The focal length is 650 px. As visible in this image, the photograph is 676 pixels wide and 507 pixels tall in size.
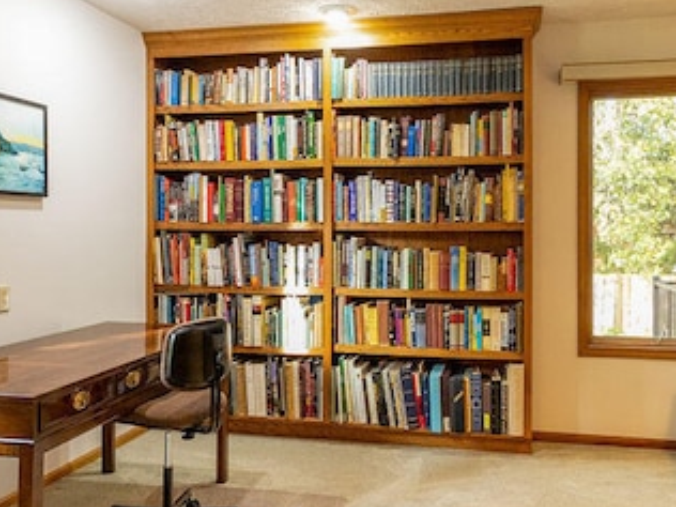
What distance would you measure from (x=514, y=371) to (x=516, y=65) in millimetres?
1698

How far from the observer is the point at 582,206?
12.1 feet

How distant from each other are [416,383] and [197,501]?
1.38 m

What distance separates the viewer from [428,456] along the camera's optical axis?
139 inches

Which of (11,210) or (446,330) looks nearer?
(11,210)

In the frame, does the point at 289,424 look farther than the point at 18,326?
Yes

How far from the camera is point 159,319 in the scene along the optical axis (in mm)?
4141

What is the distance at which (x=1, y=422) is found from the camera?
6.22 feet

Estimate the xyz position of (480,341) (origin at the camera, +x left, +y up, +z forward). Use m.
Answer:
(-0.81, -0.50, 3.63)

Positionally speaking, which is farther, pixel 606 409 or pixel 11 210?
pixel 606 409

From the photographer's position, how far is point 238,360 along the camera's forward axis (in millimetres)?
4102

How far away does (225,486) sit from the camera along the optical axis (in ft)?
10.3

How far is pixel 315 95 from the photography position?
385 centimetres

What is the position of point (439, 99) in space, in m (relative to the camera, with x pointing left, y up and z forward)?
(-0.58, 0.87, 3.67)

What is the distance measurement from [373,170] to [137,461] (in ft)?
7.02

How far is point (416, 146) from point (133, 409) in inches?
83.5

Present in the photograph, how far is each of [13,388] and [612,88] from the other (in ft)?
10.9

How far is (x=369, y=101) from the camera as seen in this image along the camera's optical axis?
3.79m

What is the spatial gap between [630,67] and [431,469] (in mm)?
2441

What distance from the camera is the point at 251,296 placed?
4010mm

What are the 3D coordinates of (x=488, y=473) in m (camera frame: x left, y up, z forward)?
(-0.78, -1.13, 3.25)
